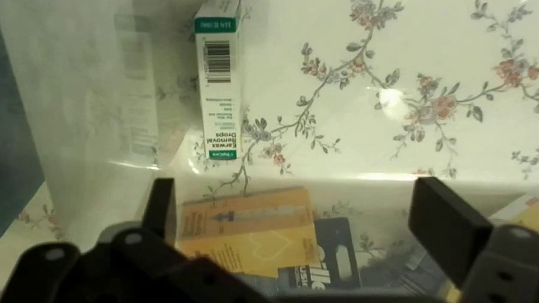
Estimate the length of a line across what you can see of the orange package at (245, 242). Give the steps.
True span ≈ 6.8 cm
Edges: (239, 196), (250, 274)
Apparent span = √((250 - 239)² + (274 - 196)²) = 79 px
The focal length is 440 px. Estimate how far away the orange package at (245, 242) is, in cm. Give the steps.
Distance from the camera = focal length · true span / apparent span = 440 · 6.8 / 79 = 37.9 cm
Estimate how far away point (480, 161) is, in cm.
35.8
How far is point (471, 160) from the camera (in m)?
0.359
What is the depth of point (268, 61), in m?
0.328
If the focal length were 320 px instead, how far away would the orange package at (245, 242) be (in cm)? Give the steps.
Distance from the camera = focal length · true span / apparent span = 320 · 6.8 / 79 = 27.5 cm
